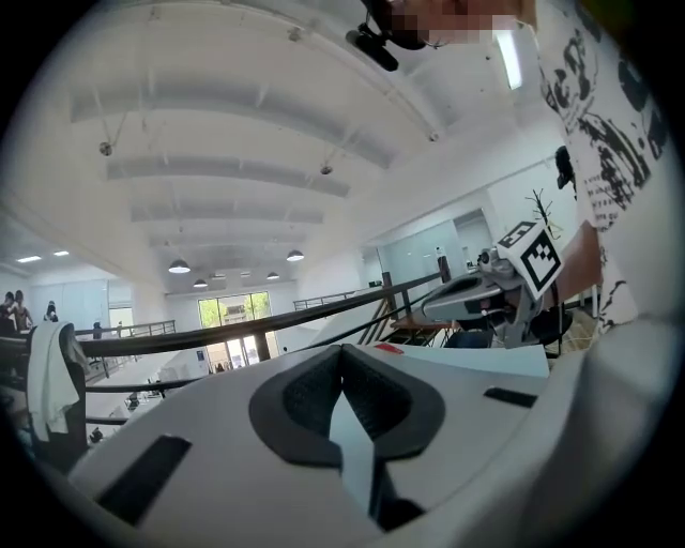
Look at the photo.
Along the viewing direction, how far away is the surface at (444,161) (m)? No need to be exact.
around 2.50 meters

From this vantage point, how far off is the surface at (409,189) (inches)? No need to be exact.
around 126 inches

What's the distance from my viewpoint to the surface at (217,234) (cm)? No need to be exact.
around 419 centimeters

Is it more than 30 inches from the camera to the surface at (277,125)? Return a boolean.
true

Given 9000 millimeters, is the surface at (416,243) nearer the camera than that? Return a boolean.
true

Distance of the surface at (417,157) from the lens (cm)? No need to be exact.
around 289 centimeters

